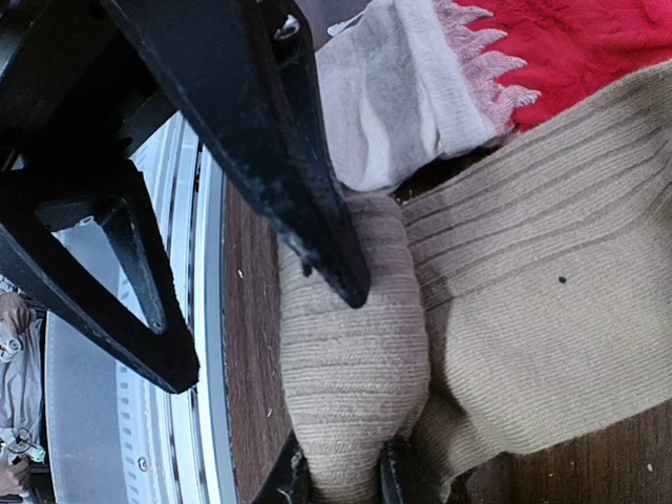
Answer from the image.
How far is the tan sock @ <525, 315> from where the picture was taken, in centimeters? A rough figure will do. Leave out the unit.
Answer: 7
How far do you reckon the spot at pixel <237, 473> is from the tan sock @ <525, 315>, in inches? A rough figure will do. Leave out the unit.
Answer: 5
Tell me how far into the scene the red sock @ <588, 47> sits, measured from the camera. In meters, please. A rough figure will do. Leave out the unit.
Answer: 0.07
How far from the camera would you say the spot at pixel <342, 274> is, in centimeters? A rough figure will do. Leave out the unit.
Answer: 6
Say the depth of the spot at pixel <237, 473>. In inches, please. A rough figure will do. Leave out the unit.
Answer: 5
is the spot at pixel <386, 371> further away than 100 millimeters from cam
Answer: No.
